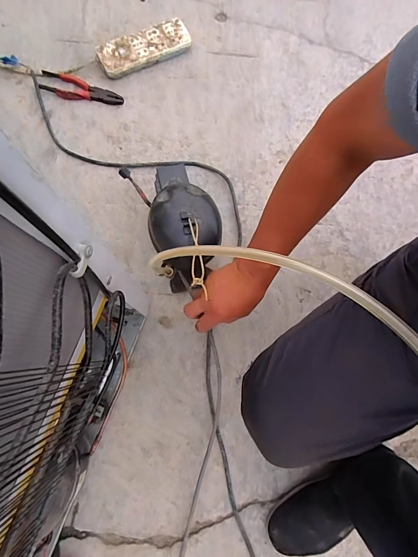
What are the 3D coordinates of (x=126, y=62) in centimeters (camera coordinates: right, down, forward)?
(-19.4, -50.7, 76.4)

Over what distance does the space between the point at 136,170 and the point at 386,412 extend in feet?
2.111

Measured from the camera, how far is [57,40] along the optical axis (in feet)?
2.693

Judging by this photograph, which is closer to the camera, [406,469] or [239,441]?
[406,469]

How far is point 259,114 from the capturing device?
0.779 m

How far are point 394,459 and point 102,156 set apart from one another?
0.824 m

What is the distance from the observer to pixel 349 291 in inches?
8.04

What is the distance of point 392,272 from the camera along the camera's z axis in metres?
0.398

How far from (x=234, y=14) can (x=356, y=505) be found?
1.107 m

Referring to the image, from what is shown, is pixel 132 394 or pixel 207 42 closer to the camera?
pixel 132 394

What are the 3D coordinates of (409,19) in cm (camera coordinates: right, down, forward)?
(55.0, -71.2, 89.4)

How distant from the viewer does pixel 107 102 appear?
764mm

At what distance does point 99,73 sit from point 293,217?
65.8cm

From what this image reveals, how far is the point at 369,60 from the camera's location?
0.838m

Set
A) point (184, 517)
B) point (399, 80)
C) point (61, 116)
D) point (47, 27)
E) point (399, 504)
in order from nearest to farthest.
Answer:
point (399, 80)
point (399, 504)
point (184, 517)
point (61, 116)
point (47, 27)

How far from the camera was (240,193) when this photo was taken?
28.87 inches

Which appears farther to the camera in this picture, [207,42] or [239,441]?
[207,42]

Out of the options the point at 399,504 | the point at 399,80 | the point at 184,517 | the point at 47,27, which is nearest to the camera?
the point at 399,80

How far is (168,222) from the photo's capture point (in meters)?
0.540

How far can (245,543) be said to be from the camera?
57.4 cm

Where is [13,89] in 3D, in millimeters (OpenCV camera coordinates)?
(-462, -448, 771)

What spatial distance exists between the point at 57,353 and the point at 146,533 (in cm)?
56.3

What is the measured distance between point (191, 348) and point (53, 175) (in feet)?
1.595
